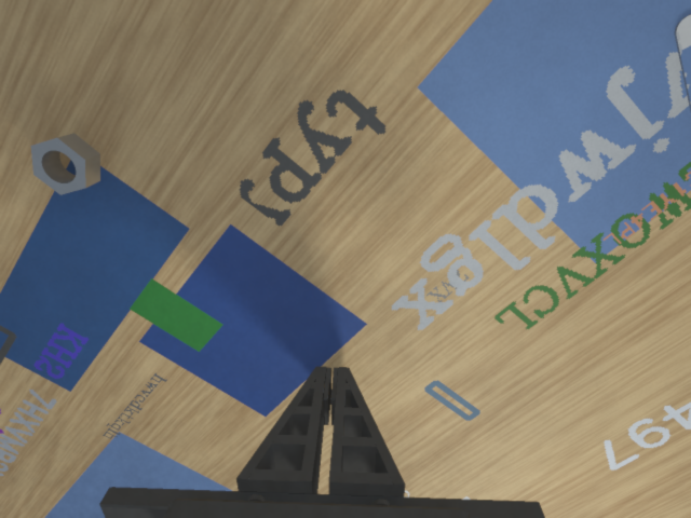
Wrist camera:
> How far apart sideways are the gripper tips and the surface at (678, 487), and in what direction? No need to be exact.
Right: 17 centimetres
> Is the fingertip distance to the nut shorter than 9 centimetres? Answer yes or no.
No
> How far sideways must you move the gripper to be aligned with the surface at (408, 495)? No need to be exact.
Right: 4 centimetres
